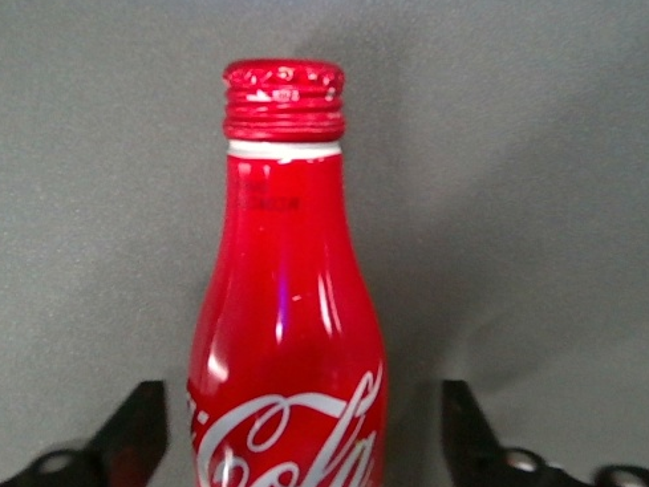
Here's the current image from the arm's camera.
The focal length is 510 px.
What's the distance from my viewpoint to the bottle at (287, 337) in inches? Reply in plain English.
=> Around 4.3 inches.
What distance is there between pixel (116, 112) and the bottle at (287, 337) in inches? Reply in plain English.
=> Roughly 3.4 inches in a straight line.
Tell me how far into the scene pixel (106, 236) sits, measured from the camera. Answer in inches. Reply in plain English.
=> Roughly 6.1 inches from the viewpoint.
Give me the direct distance from pixel (627, 462) to pixel (309, 185). Answer in inches. Reply in plain English.
=> About 5.7 inches apart.
What's the distance from my viewpoint to pixel (309, 185) in inches? Reply in plain English.
=> The camera is 4.3 inches from pixel (309, 185).
Give me the depth of pixel (475, 466). Answer in inches. Reply in plain English.
=> Roughly 4.2 inches from the viewpoint.
